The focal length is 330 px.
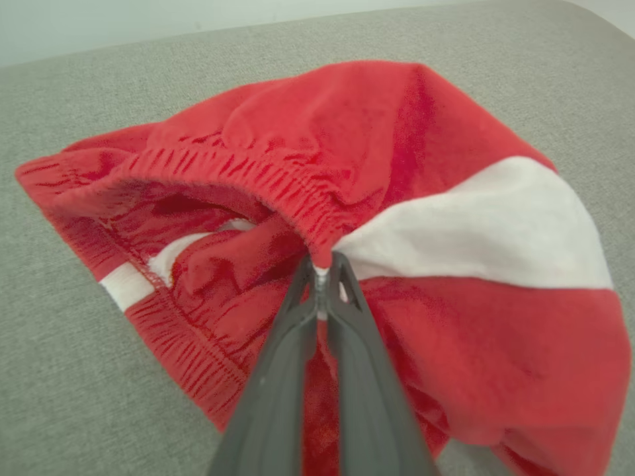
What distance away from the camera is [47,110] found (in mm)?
203

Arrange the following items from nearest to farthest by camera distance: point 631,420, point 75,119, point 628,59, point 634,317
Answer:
point 631,420
point 634,317
point 75,119
point 628,59

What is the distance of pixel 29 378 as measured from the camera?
0.398ft

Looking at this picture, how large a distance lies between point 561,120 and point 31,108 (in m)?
0.385

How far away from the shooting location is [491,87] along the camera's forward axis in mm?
261

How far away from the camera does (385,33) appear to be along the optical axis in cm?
30.3

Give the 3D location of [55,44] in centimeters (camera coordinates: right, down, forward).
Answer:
(-28.0, -20.7, 32.6)

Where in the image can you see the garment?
(412,198)

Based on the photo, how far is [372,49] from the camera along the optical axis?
282mm

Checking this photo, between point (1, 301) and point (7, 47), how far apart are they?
0.337 m

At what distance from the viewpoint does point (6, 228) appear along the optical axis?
0.500ft

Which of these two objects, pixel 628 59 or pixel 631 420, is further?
pixel 628 59

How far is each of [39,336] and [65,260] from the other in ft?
0.114

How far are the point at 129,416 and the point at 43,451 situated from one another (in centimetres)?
3.0

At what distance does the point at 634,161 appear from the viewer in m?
0.236

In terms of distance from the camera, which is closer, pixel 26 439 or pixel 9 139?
pixel 26 439

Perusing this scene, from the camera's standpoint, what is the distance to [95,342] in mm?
130

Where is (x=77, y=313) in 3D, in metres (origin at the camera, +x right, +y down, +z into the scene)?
(-0.101, 0.032, 0.135)
